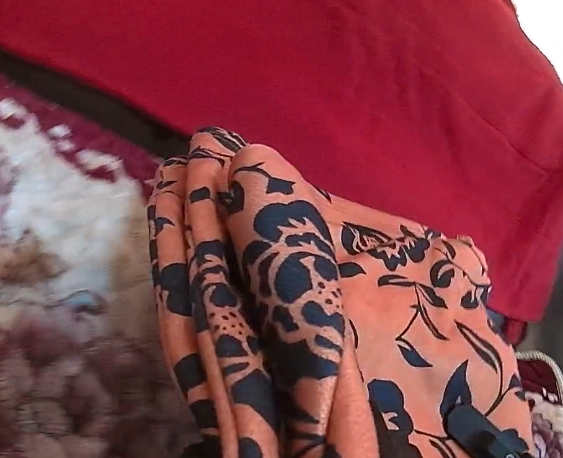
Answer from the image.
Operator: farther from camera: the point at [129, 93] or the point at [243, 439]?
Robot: point at [129, 93]
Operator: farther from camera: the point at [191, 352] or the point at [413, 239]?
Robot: point at [413, 239]
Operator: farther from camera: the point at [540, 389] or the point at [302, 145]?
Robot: point at [540, 389]
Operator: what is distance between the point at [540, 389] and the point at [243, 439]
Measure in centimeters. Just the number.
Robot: 62.9
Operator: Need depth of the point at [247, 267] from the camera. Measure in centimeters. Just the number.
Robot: 9.8
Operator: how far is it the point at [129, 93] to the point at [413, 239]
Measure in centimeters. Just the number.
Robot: 28.0
